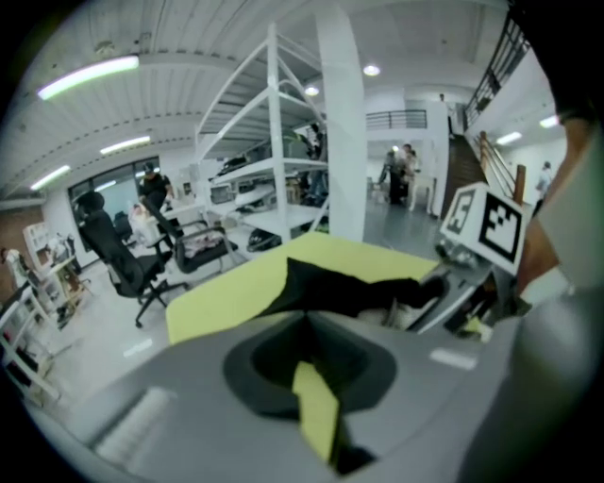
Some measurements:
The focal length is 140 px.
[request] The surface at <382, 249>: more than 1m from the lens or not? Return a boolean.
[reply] False
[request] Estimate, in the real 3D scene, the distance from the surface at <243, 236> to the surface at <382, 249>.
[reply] Around 2.023m
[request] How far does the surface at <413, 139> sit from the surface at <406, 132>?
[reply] Around 0.406m
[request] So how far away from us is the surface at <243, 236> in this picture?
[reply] Around 2.091m
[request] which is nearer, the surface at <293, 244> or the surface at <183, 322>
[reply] The surface at <183, 322>
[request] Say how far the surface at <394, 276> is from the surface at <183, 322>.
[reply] Around 0.535m
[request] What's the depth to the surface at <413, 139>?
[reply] Around 3.929m
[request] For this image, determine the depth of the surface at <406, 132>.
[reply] Around 4.017m
